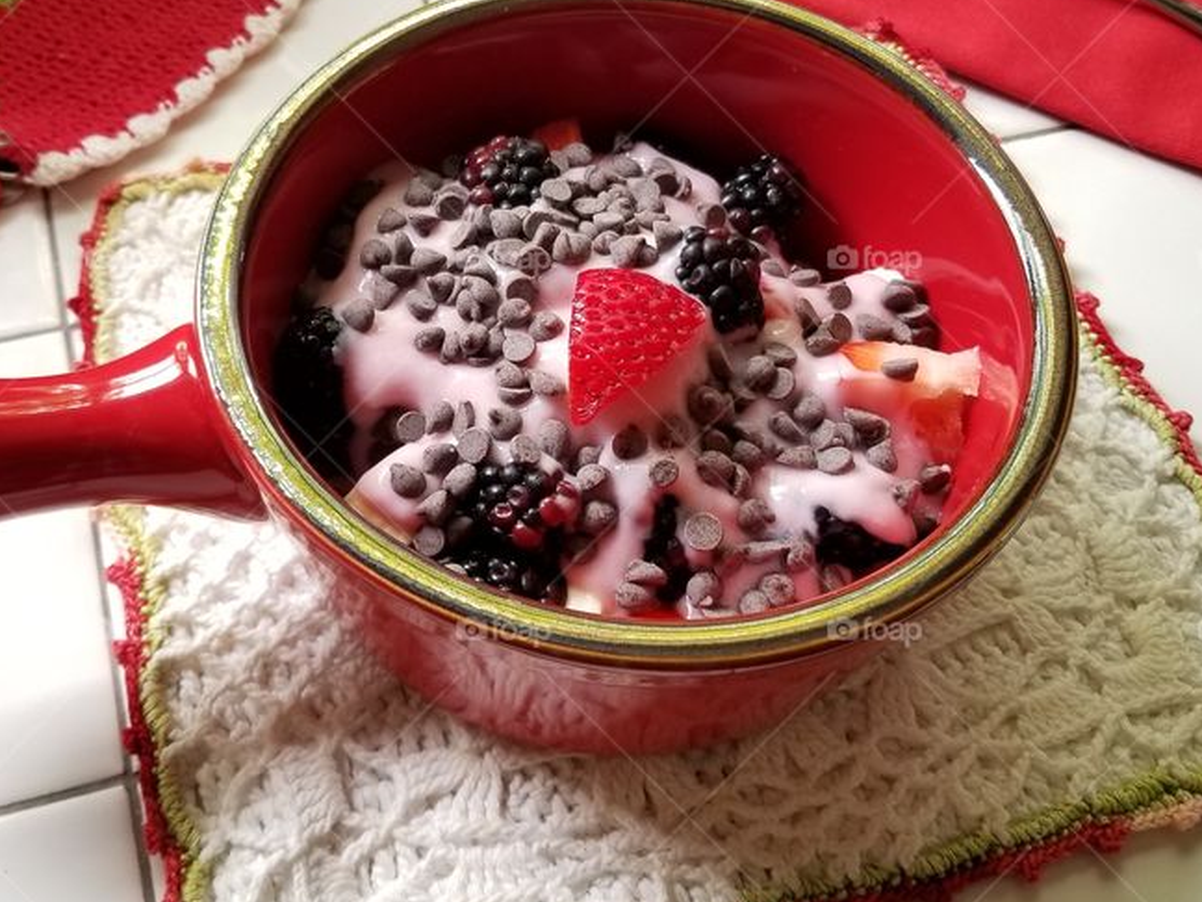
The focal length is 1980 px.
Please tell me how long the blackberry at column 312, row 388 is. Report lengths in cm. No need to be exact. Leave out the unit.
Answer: 3
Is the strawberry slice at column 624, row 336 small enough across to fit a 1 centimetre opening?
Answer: No.
